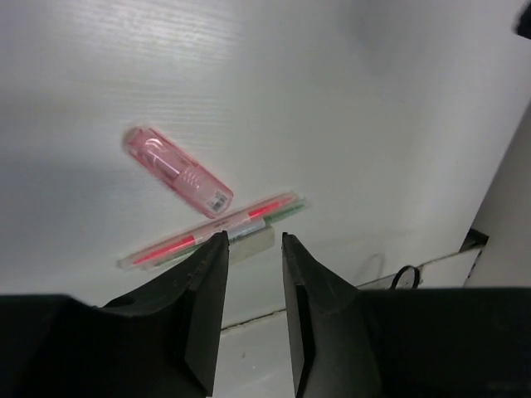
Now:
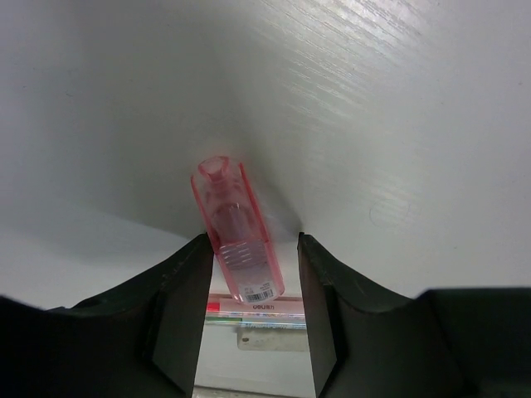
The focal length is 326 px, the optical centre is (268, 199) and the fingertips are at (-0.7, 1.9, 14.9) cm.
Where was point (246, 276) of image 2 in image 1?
[202, 193]
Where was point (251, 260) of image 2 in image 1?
[197, 181]
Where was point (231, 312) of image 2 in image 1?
[203, 235]
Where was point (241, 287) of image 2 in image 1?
[204, 203]
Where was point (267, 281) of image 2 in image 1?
[216, 190]
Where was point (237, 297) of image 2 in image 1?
[207, 211]
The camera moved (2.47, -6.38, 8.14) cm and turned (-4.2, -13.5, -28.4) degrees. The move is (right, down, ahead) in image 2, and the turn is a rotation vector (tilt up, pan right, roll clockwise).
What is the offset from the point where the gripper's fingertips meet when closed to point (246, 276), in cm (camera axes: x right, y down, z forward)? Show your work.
Match in image 1: (202, 193)
Lens distortion: small
With the camera's turn undone = (202, 193) rotated by (4.2, 13.5, 28.4) degrees = (293, 158)
Disparity in y = 158 - 276 = -118 px
Pixels from centre = 158 - 199 = -41 px
Depth = (focal length · move down - pixels from centre · move ahead) / disparity = (326 · (-6.38) - (-41) · 8.14) / (-118) = (-2079.88 - (-333.74)) / (-118) = -1746.14 / (-118) = 14.8 cm
Right of the camera = (x - centre x) · depth / focal length = (246 - 268) · 14.8 / 326 = -1.0 cm
Down from the camera = (y - centre y) · depth / focal length = (276 - 199) · 14.8 / 326 = 3.5 cm
Offset = (right, down, depth) - fingertips = (-1.0, 3.5, 14.8) - (-0.7, 1.9, 14.9) = (-0.3, 1.6, -0.1) cm
Between the fingers? yes
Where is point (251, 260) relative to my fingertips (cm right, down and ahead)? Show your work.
Match in image 1: (197, 181)
Lens distortion: small
With the camera's turn undone = (197, 181) rotated by (4.2, 13.5, 28.4) degrees = (294, 145)
Disparity in y = 145 - 260 = -115 px
Pixels from centre = 145 - 199 = -54 px
Depth = (focal length · move down - pixels from centre · move ahead) / disparity = (326 · (-6.38) - (-54) · 8.14) / (-115) = (-2079.88 - (-439.56)) / (-115) = -1640.32 / (-115) = 14.3 cm
Right of the camera = (x - centre x) · depth / focal length = (251 - 268) · 14.3 / 326 = -0.7 cm
Down from the camera = (y - centre y) · depth / focal length = (260 - 199) · 14.3 / 326 = 2.7 cm
Offset = (right, down, depth) - fingertips = (-0.7, 2.7, 14.3) - (-0.7, 1.9, 14.9) = (0.0, 0.8, -0.6) cm
Between the fingers? yes
